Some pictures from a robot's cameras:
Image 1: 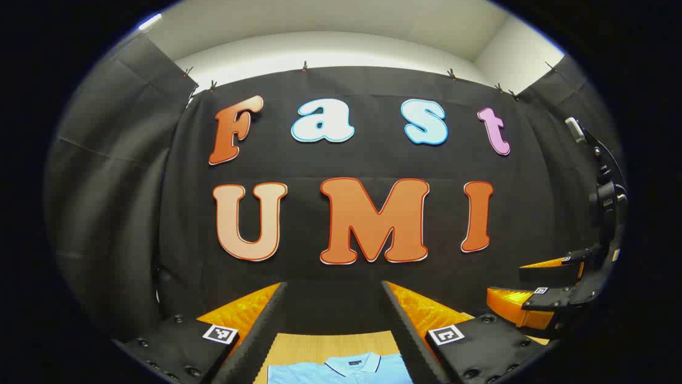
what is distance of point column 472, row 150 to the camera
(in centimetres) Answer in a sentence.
The depth of point column 472, row 150 is 66.6cm.
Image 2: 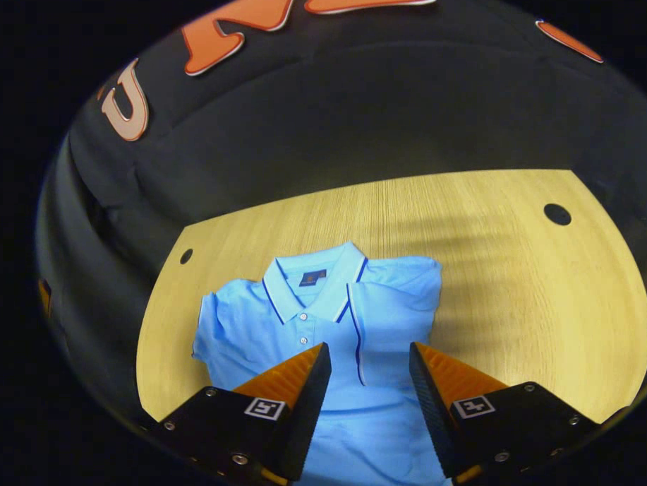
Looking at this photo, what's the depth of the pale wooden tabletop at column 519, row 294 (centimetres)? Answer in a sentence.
Looking through the camera, the pale wooden tabletop at column 519, row 294 is about 18.3cm away.
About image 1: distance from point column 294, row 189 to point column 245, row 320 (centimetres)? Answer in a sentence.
The Euclidean distance from point column 294, row 189 to point column 245, row 320 measures 57.0cm.
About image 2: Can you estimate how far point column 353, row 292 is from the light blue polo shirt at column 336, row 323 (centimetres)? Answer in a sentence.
distance from the light blue polo shirt at column 336, row 323 to point column 353, row 292 is roughly 4.8cm
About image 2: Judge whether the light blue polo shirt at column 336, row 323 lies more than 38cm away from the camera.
no
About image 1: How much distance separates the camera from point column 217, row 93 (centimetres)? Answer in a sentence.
The range from the camera to point column 217, row 93 is 82.9cm.
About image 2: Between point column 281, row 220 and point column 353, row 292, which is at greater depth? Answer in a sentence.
For point column 281, row 220 versus point column 353, row 292, the deeper object is point column 281, row 220.
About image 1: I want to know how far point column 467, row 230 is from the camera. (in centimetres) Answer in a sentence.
The distance between the lens and point column 467, row 230 is 59.2cm.
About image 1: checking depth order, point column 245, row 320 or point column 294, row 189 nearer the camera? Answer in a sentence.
Between point column 245, row 320 and point column 294, row 189, the one that comes first in depth is point column 245, row 320.
